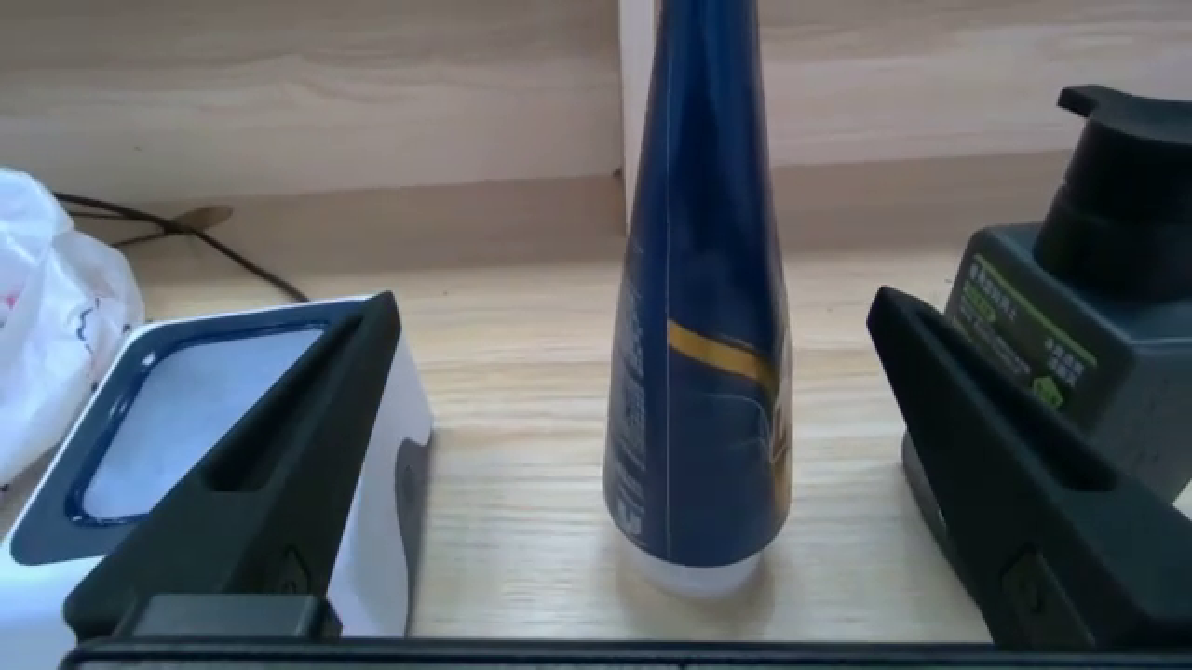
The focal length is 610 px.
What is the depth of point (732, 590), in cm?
19.2
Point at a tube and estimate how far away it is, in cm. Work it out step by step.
Pixel: (699, 319)
Edge pixels: (619, 298), (786, 298)
Apparent span = 786 - 619 = 167 px
Real span ≈ 3.4 cm
Depth = focal length * real span / apparent span = 610 * 3.4 / 167 = 12.4 cm
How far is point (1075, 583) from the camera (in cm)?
7.0
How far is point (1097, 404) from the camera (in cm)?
13.3
